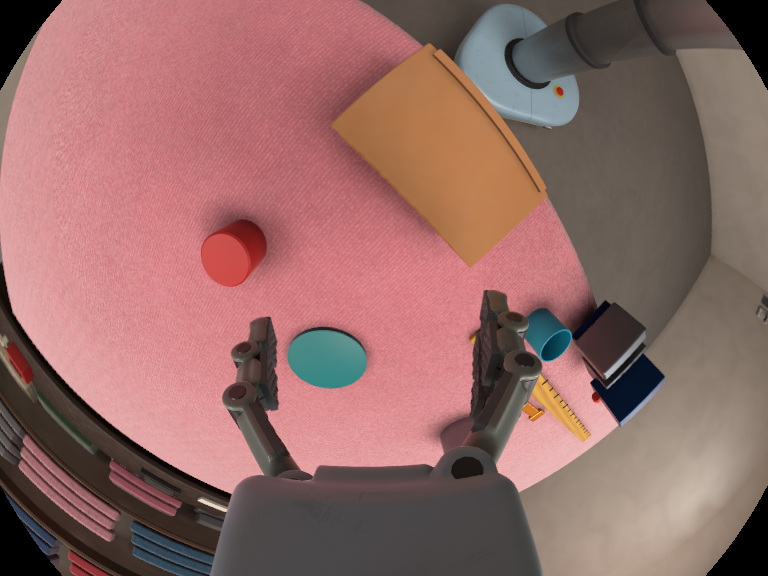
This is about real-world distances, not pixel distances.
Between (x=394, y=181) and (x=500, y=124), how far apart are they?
95 millimetres

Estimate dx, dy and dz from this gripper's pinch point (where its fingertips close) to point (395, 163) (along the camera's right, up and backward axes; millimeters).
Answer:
(13, 111, -26)

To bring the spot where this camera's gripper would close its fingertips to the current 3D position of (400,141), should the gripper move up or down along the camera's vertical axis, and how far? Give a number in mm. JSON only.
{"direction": "up", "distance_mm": 126}

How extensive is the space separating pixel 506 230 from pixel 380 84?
15.2cm

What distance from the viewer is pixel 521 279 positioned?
1.059ft

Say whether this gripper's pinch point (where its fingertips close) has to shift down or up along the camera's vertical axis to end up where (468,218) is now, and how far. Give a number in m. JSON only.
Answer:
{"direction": "up", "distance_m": 0.077}

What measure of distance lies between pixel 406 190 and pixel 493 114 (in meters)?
0.091

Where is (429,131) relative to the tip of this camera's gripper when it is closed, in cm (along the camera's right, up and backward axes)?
(3.7, 13.4, -1.6)

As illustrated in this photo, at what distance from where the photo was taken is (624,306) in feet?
4.675

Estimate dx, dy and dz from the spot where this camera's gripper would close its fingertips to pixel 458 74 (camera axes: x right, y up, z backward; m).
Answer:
(0.058, 0.175, 0.008)

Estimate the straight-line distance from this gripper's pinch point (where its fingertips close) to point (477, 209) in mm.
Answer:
124

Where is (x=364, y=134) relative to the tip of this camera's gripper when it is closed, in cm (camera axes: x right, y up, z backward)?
(-0.9, 12.9, -1.5)

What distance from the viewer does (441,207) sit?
188 millimetres

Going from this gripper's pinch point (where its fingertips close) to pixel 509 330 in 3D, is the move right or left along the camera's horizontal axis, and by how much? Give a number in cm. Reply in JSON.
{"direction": "right", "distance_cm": 5.8}

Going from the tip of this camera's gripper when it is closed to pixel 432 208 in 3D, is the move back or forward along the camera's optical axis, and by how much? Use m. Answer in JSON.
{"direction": "forward", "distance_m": 0.044}

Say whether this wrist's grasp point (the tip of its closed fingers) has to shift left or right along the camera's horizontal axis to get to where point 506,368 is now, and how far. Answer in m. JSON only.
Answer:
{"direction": "right", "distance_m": 0.047}

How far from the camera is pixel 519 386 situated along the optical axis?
7.4 cm

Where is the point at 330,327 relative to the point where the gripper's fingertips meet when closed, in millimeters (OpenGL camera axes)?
(-65, -29, -187)

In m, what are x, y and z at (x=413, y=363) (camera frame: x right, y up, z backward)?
(0.044, -0.112, -0.374)

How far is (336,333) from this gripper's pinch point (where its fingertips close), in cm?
19.4
